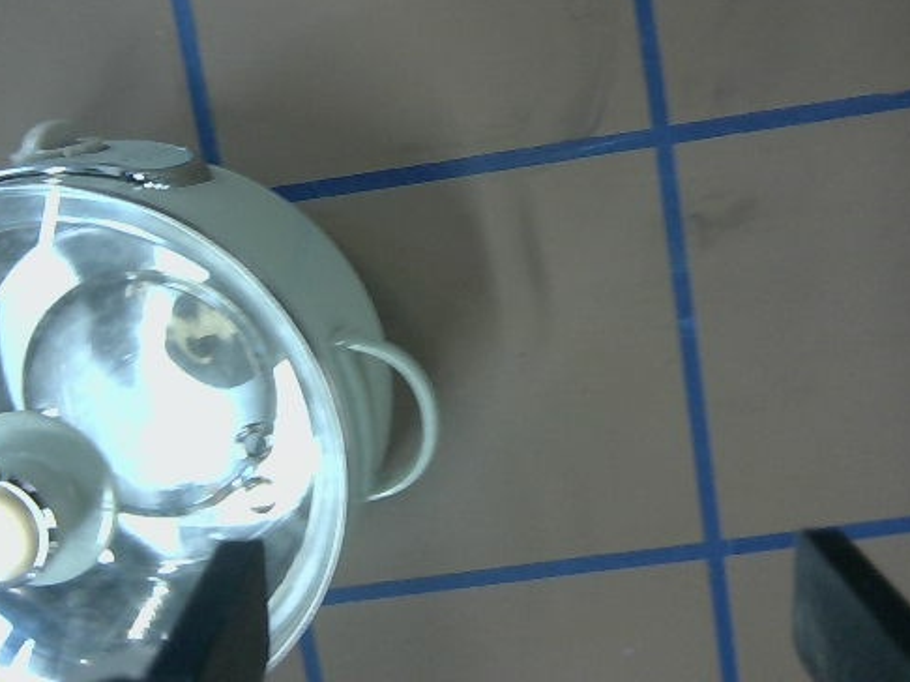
**How far must the end effector move forward until its tips are level with the lid?
A) 41.1 inches
B) 9.8 inches
C) 20.0 inches**
B

**Which way is the lid from the gripper, left or right?
A) left
B) right**
A

